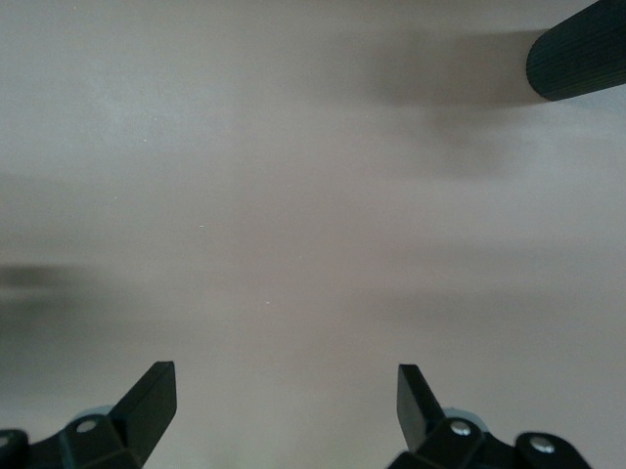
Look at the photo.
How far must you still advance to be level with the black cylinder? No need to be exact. The remaining forward travel before the fingers are even with the black cylinder is 10 in.
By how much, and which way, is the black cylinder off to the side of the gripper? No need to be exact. To line the gripper up with the black cylinder, it needs to move 11 in to the right.
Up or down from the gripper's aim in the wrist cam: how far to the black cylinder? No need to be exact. On the wrist cam picture, the black cylinder is away from where the fingers aim, vertically, by 9 in up.
